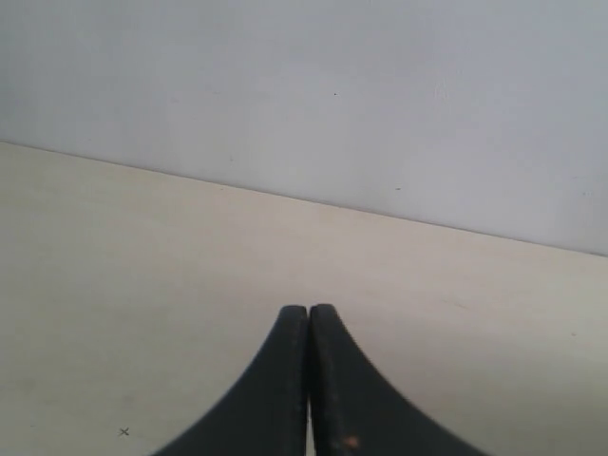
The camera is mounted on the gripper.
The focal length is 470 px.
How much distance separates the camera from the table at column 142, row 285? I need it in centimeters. approximately 54.5 centimeters
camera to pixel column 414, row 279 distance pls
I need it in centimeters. approximately 55.2 centimeters
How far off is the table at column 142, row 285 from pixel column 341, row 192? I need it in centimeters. approximately 29.5 centimeters
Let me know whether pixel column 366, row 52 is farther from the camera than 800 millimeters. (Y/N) N
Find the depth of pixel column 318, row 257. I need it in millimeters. approximately 585 millimeters
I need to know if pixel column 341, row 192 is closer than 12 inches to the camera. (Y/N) N
